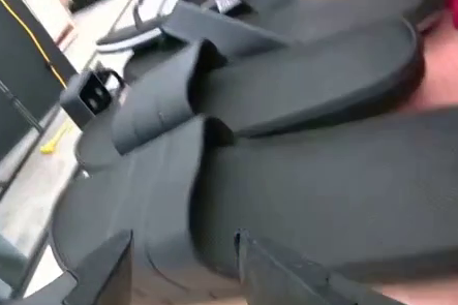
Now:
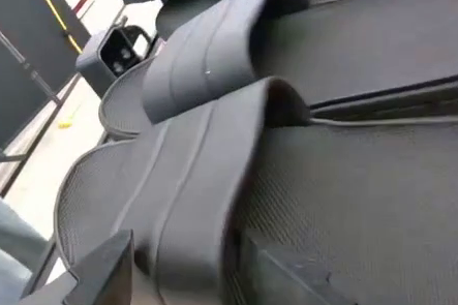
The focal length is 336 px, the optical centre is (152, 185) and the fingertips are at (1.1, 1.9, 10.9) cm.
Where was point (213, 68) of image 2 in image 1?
[164, 110]
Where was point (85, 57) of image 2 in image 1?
[67, 95]
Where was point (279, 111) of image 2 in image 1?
[214, 136]
